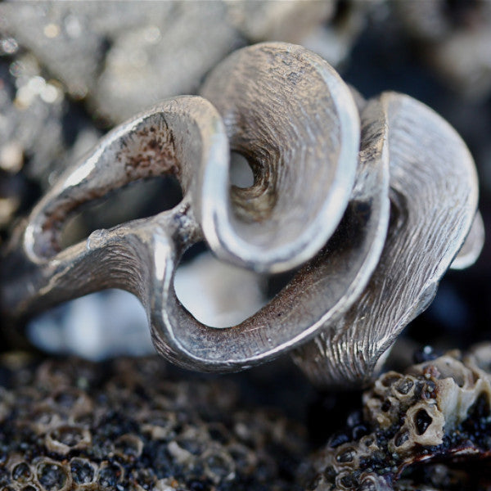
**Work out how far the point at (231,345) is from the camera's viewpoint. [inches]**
The point at (231,345) sits about 1.9 in away.

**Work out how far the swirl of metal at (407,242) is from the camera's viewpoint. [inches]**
The swirl of metal at (407,242) sits about 2.0 in away.

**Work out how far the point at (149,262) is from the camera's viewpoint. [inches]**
The point at (149,262) sits about 1.8 in away.

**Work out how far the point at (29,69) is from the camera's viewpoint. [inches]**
The point at (29,69) sits about 2.3 in away.

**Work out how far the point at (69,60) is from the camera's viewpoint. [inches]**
The point at (69,60) sits about 2.3 in away.

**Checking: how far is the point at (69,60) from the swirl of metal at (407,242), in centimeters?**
They're about 2.4 cm apart.

